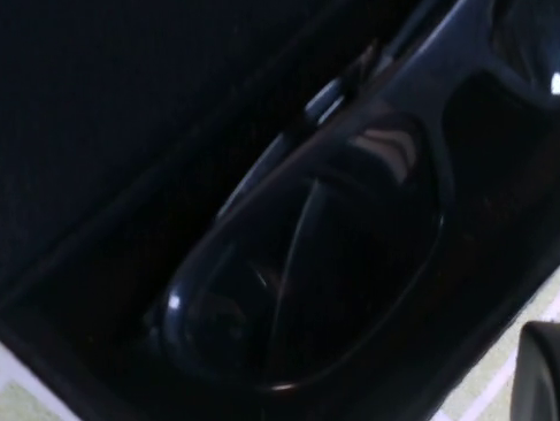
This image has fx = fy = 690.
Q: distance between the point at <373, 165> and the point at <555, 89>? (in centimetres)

3.5 centimetres

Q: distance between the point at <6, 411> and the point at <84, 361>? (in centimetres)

4.7 centimetres

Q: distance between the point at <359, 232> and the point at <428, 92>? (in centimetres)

2.6 centimetres

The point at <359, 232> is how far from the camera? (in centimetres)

11.0 centimetres

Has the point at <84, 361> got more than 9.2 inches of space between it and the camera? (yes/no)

no

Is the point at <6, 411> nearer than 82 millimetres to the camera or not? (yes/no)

no

